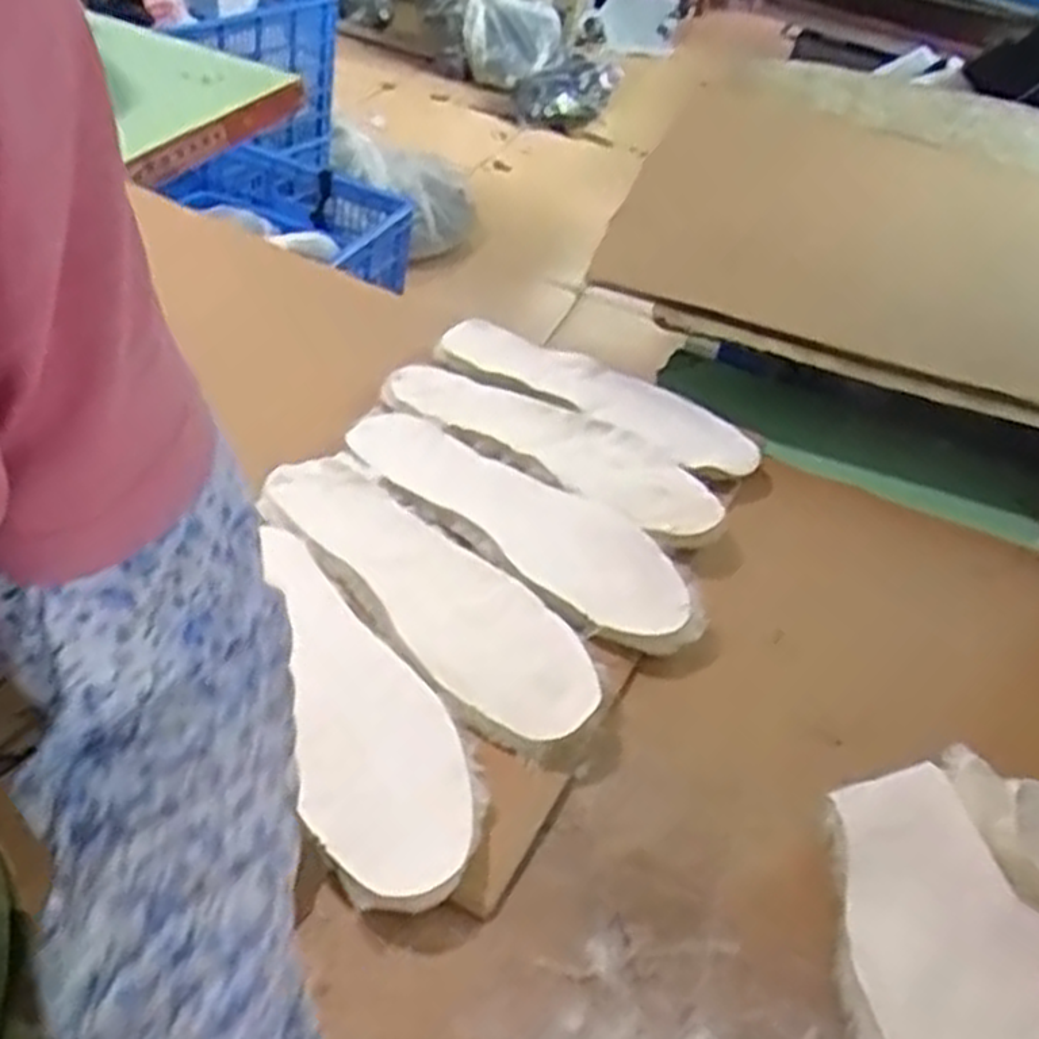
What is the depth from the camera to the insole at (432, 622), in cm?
66.4
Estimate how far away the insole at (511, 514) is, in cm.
73.2
